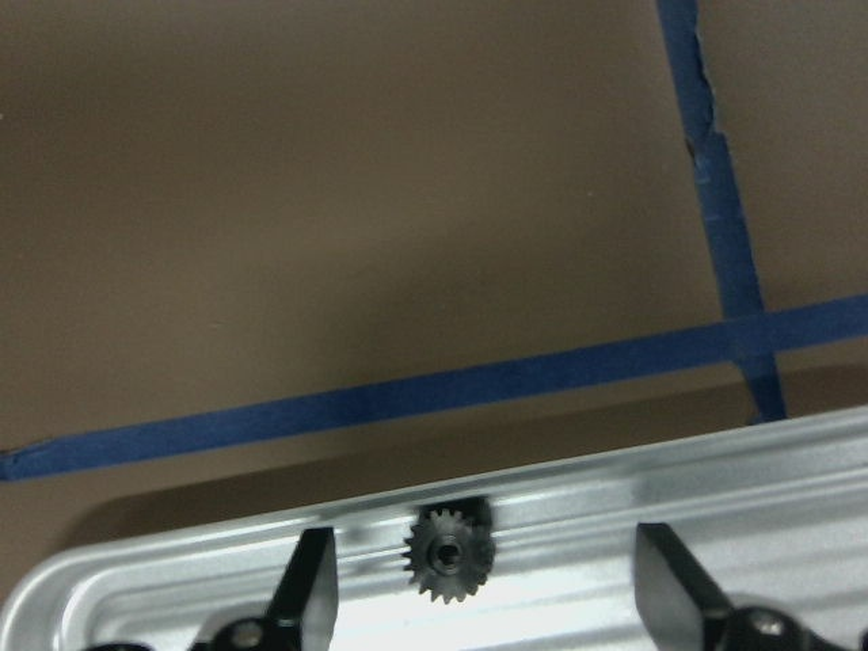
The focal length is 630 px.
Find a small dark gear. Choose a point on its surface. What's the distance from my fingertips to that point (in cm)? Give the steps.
Where the fingertips would meet: at (483, 552), depth ≈ 16.0 cm
Small dark gear: at (450, 555), depth ≈ 15.0 cm
Forward = object depth - fingertip depth = 15.0 - 16.0 = -1.0 cm
Right of the fingertips ≈ -0.8 cm
Down from the fingertips ≈ -0.3 cm
Total distance = √(forward² + right² + down²) = √((-1.0)² + (-0.8)² + (-0.3)²) = 1.3 cm
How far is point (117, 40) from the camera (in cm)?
18.3
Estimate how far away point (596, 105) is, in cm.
16.6
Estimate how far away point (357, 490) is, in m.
0.165
